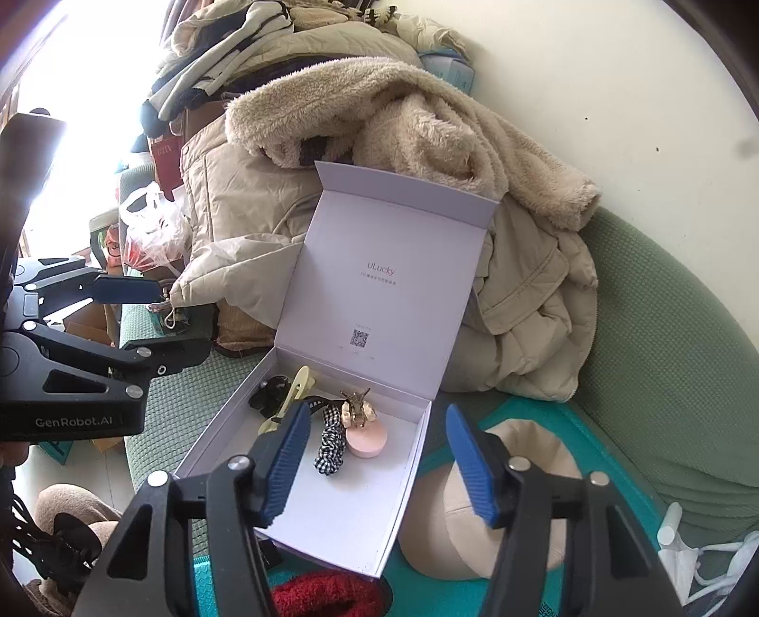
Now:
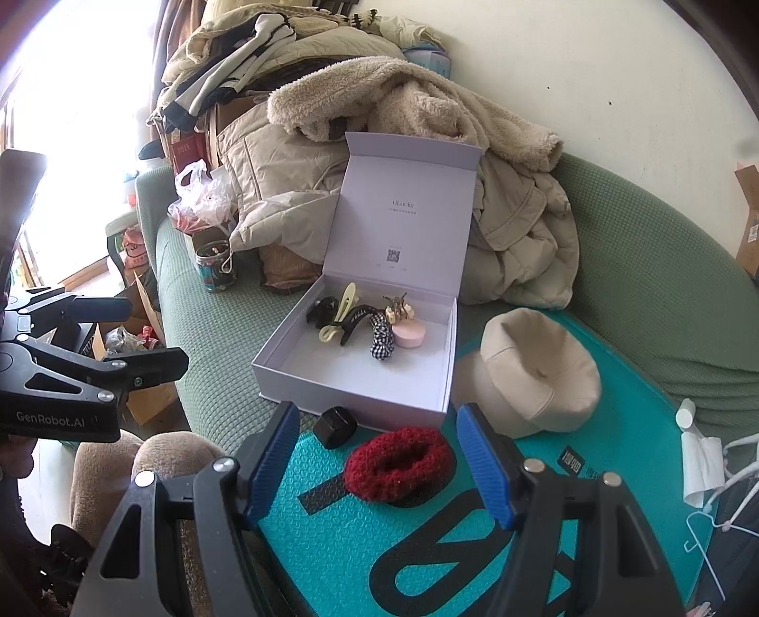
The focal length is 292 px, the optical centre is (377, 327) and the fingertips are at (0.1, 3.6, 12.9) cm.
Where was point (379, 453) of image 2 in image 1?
[298, 607]
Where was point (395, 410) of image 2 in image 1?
[323, 562]
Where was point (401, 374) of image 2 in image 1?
[349, 493]
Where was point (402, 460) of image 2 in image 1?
[324, 612]
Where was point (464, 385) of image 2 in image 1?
[419, 518]
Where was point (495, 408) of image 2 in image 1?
[446, 558]
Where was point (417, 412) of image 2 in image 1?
[347, 571]
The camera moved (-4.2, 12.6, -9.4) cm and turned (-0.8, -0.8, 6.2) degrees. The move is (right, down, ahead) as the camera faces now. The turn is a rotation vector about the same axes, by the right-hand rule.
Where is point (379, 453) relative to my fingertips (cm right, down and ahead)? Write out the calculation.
Match in image 1: (298, 607)
Lens distortion: too large to triangulate
Depth ≈ 25.2 cm
Right of the camera ≈ 0.2 cm
Down from the camera ≈ 11.6 cm
From the fingertips = (right, down, depth) − fingertips = (0.2, 11.6, 25.2) − (0.1, 3.6, 12.9) = (0.1, 8.0, 12.3) cm
Would the fingertips close on that exact spot? no
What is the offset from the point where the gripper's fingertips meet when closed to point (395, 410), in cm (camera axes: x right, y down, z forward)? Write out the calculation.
Match in image 1: (323, 562)
Lens distortion: too large to triangulate
Depth ≈ 29.3 cm
Right of the camera ≈ 1.9 cm
Down from the camera ≈ 8.6 cm
From the fingertips = (right, down, depth) − fingertips = (1.9, 8.6, 29.3) − (0.1, 3.6, 12.9) = (1.8, 5.0, 16.4) cm
Would the fingertips close on that exact spot? no
